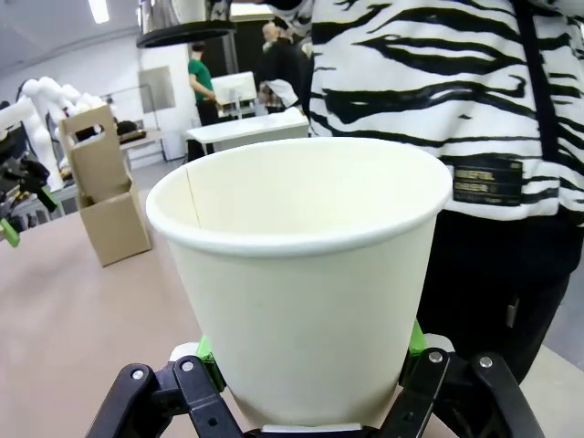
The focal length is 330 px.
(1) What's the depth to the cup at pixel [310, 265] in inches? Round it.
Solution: 2
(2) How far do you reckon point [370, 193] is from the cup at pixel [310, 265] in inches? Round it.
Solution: 3
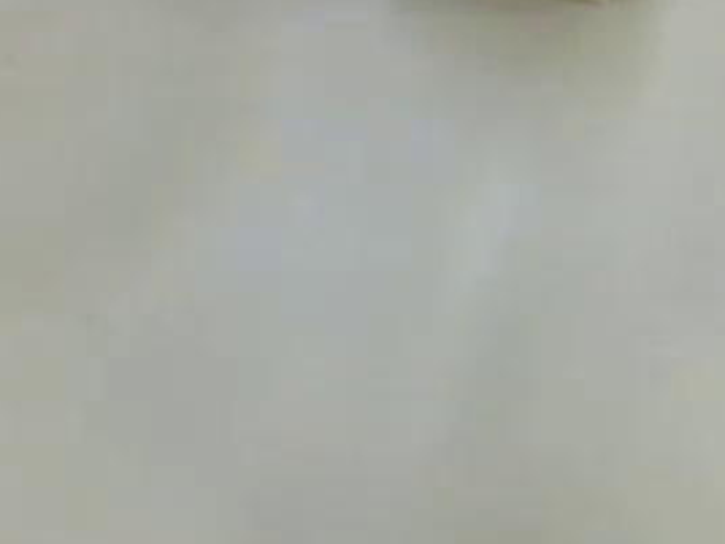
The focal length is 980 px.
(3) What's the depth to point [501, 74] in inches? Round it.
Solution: 15
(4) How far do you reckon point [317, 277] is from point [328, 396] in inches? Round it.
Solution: 2
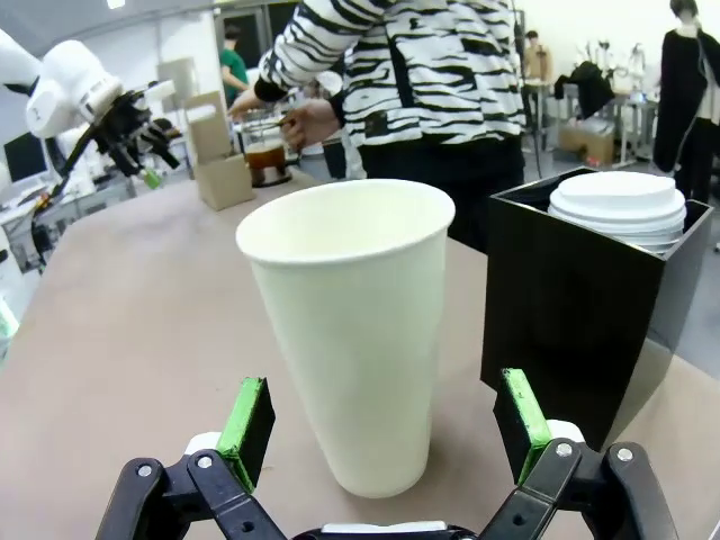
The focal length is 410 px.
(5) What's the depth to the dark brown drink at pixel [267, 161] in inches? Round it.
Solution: 33
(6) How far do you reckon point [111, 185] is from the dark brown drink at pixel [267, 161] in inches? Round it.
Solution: 68
